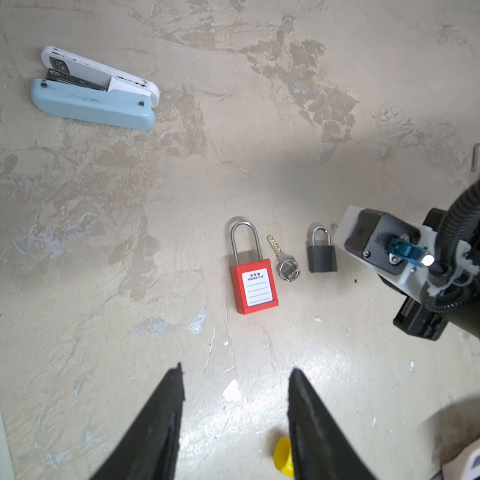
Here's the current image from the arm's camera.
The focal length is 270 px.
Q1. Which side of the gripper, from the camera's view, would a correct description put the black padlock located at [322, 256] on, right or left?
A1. right

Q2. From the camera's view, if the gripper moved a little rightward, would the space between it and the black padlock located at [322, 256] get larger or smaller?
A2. smaller

